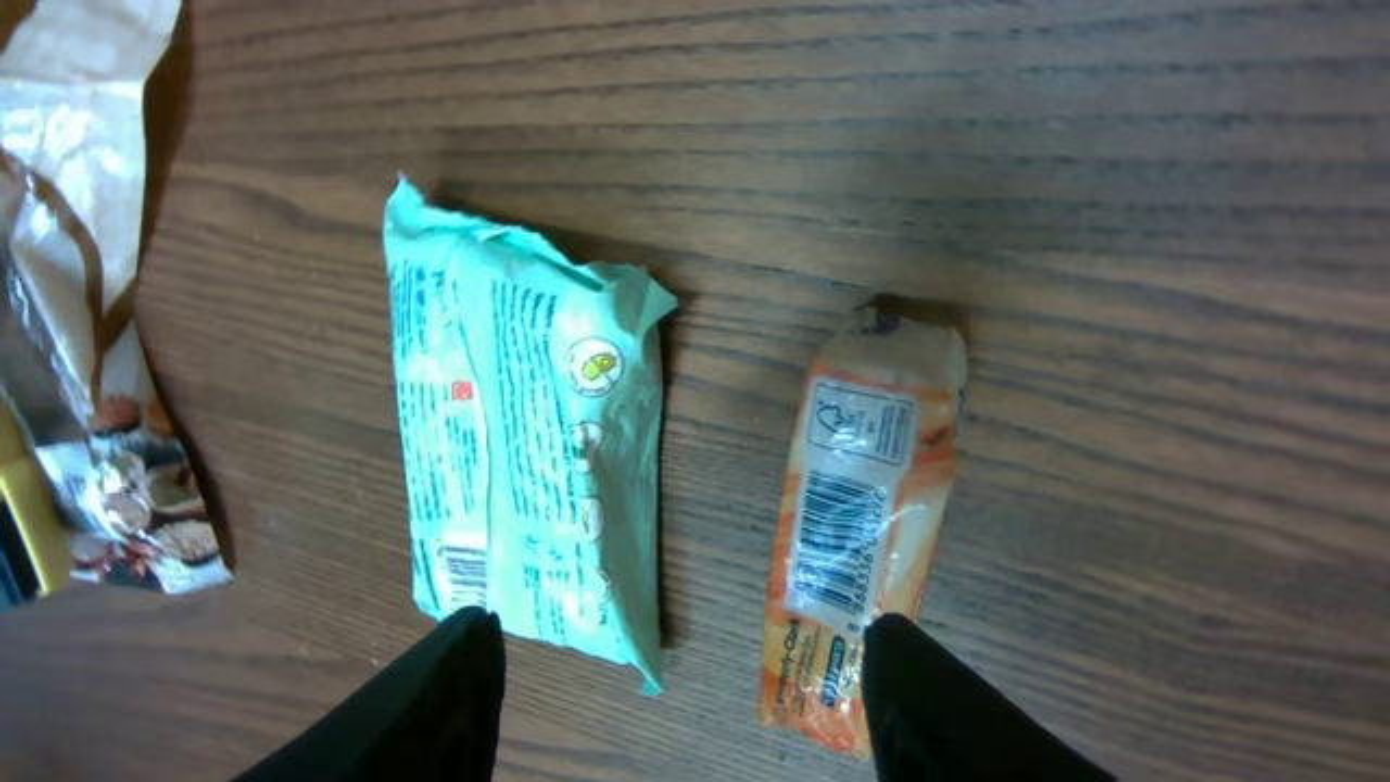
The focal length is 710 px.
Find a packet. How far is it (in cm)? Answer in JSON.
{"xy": [524, 335], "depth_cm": 15.1}
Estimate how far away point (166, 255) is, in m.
0.227
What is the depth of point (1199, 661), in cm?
15.6
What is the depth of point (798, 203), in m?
0.160
